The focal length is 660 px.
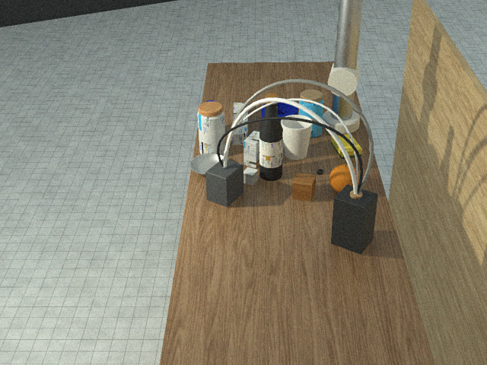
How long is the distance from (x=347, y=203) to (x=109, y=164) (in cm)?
189.1

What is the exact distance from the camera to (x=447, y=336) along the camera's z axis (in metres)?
1.87

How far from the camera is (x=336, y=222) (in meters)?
1.46

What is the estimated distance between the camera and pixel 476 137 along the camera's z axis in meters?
1.60

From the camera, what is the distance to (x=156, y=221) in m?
2.72

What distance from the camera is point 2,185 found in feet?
9.72

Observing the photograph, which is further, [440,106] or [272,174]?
[440,106]

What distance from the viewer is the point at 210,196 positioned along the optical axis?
1.64m

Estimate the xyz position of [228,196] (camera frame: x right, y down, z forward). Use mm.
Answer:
(-36, 34, 1617)

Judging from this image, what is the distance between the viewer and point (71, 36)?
451.4 centimetres

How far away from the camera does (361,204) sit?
140.6cm

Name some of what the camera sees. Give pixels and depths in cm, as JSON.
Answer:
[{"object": "jar", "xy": [211, 127], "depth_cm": 176.5}, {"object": "cube", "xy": [303, 187], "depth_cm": 162.6}]

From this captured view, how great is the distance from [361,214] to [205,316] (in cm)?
39.4

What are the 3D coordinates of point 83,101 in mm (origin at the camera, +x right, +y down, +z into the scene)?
(-890, -450, 3669)

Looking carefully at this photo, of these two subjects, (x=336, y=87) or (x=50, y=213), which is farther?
(x=50, y=213)

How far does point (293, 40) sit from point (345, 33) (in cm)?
265.1

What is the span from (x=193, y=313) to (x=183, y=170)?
175.6cm

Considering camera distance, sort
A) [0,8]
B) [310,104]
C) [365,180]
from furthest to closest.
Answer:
[0,8] → [310,104] → [365,180]
